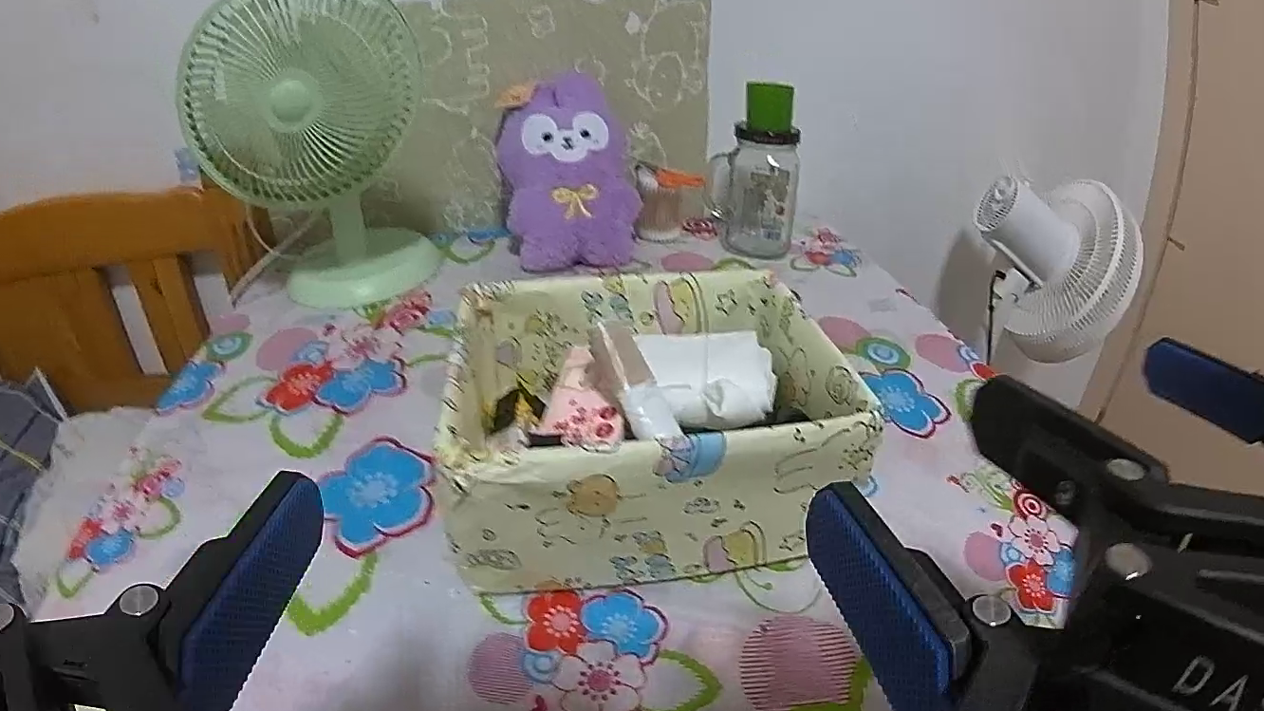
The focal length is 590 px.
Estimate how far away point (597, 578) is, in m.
0.255
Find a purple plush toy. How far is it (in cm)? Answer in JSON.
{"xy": [573, 210], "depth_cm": 57.3}
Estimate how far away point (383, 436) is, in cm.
37.5
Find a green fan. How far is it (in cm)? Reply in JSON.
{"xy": [299, 85], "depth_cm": 40.0}
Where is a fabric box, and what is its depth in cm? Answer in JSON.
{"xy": [531, 518], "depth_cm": 22.7}
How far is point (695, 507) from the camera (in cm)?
23.6
